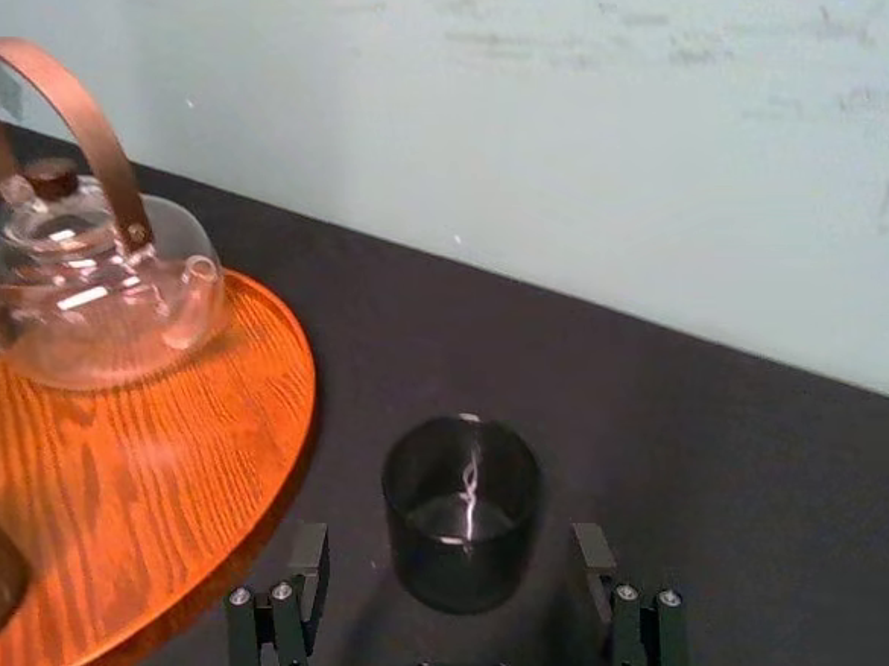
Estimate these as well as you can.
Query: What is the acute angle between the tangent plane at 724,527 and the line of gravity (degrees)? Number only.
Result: 90
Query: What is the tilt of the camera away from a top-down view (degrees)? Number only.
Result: 52
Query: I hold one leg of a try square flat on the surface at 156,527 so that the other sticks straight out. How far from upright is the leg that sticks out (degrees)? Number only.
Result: 1
